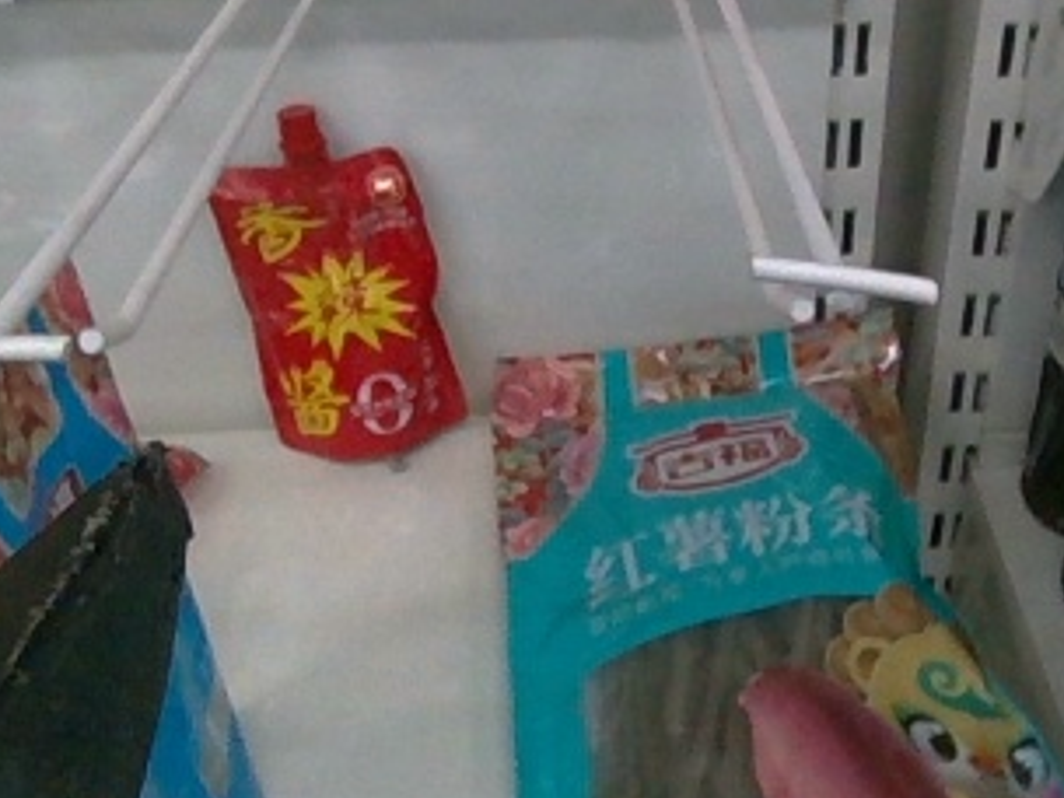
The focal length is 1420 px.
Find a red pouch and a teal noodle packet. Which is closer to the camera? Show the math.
Red pouch: pixel (327, 236), depth ≈ 64.6 cm
Teal noodle packet: pixel (785, 796), depth ≈ 46.3 cm
Comparison: 46.3 < 64.6
Answer: teal noodle packet
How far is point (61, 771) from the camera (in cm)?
8.0
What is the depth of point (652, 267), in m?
0.690
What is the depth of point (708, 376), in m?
0.681
